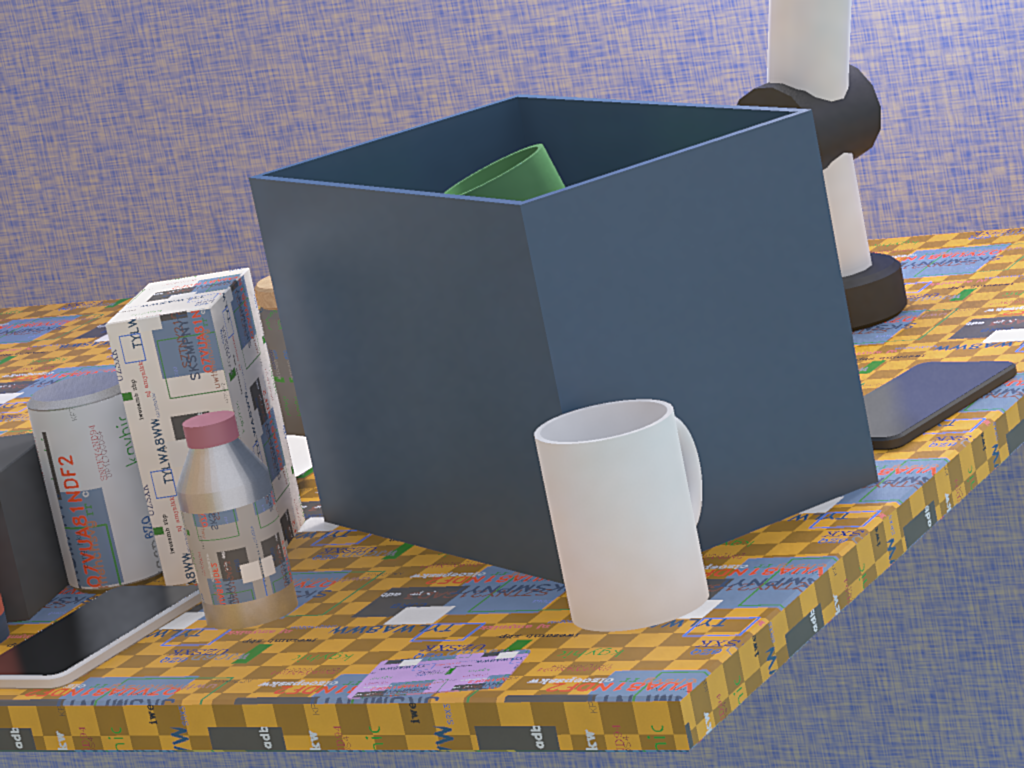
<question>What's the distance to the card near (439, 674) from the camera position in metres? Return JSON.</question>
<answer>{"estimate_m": 1.84}</answer>
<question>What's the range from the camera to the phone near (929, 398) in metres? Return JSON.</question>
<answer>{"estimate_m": 2.14}</answer>
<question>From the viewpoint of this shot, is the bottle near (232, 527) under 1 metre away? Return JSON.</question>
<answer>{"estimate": false}</answer>
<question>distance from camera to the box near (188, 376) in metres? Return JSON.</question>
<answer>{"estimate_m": 2.06}</answer>
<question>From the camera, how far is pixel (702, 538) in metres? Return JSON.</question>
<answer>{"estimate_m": 1.96}</answer>
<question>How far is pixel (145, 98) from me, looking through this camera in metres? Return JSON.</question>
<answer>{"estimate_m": 2.90}</answer>
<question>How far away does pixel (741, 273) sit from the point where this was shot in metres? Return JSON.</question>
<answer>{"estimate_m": 1.96}</answer>
